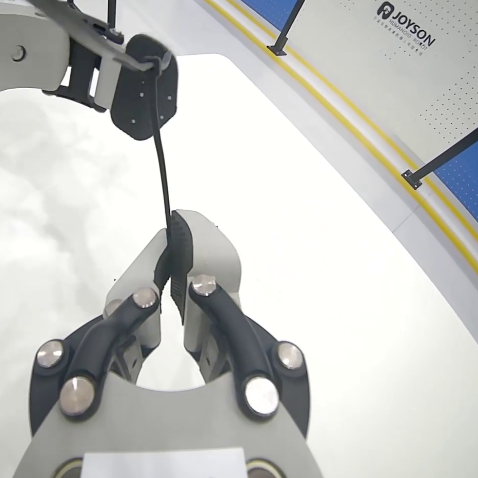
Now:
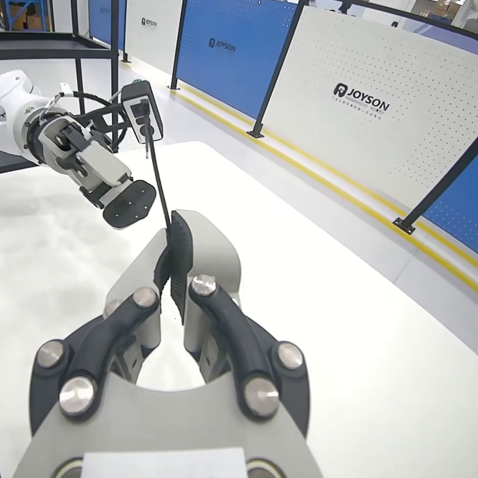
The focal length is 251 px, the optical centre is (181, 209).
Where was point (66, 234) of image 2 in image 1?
[47, 178]
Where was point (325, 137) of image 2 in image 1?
[355, 67]
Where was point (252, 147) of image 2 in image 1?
[270, 67]
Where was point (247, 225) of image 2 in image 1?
[270, 179]
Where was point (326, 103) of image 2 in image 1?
[366, 25]
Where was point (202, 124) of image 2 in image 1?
[213, 32]
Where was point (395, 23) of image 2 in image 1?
out of view
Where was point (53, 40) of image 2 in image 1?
out of view
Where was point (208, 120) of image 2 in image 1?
[222, 27]
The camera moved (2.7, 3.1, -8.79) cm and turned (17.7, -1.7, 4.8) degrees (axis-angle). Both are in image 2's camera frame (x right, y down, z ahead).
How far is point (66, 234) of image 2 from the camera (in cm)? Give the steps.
In image 1: (47, 178)
Lens distortion: small
Corrected for the turn = (47, 178) rotated by (-17.7, 1.7, -4.8) degrees = (55, 267)
Parallax in y = 267 - 234 = 33 px
Pixels from centre = 267 - 209 = 58 px
Depth = (focal length · move down - pixels from centre · move ahead) / parallax = (251 · 3.1 - 58 · (-8.79)) / 33 = (778.1 - (-509.82)) / 33 = 1287.92 / 33 = 39.0 cm
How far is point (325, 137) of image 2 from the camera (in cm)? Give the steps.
In image 1: (355, 67)
Lens distortion: too large to triangulate
Depth by eye ≈ 157.8 cm
